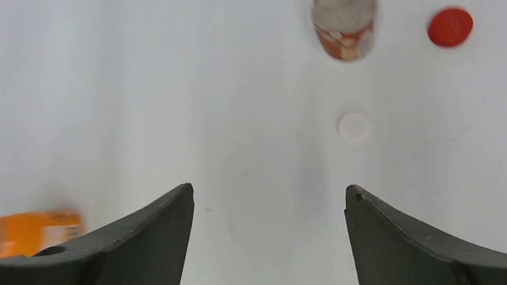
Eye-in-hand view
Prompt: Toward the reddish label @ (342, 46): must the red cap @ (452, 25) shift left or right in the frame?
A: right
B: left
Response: B

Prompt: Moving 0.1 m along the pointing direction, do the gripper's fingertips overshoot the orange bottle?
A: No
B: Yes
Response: B

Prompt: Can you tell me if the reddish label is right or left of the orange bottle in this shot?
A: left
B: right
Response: B

